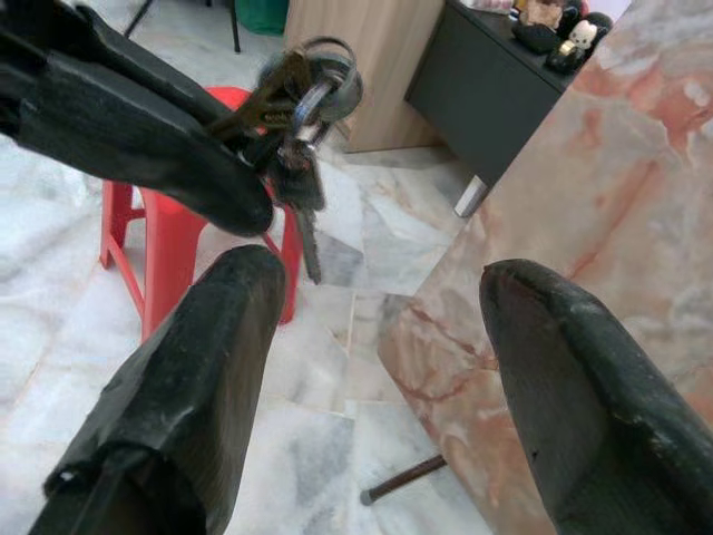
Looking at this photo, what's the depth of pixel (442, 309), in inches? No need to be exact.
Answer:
About 25in.
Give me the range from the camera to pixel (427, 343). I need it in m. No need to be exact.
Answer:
About 0.68m.
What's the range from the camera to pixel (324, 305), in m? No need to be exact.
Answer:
About 1.10m.
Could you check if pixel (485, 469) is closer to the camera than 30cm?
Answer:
No.
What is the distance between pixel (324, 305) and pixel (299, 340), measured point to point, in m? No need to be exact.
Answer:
About 0.12m.
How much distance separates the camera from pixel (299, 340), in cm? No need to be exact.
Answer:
About 101cm.
